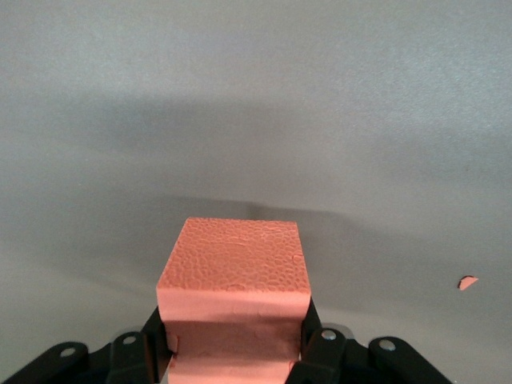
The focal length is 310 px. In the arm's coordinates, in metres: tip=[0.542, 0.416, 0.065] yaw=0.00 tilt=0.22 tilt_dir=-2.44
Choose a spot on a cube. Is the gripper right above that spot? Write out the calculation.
Cube: pixel (232, 300)
Going straight down, the gripper lands at: (237, 305)
Offset right in the image ≈ 0.007 m
Offset up in the image ≈ 0.026 m
Image right, in the arm's axes = (cos(yaw), sin(yaw)) = (cos(0.00), sin(0.00)) = (1.000, 0.000)
Image up, in the arm's axes = (-sin(yaw), cos(yaw)) = (0.000, 1.000)
Move = offset right * image right + offset up * image up = 0.007 * (1.000, 0.000) + 0.026 * (0.000, 1.000) = (0.007, 0.026) m
Target = tip + move = (0.542, 0.416) + (0.007, 0.026) = (0.549, 0.442) m
Length of the move = sqrt(0.007^2 + 0.026^2) = 0.027 m
Lined up (within 0.02 m)? 0.027 >= 0.02, so no
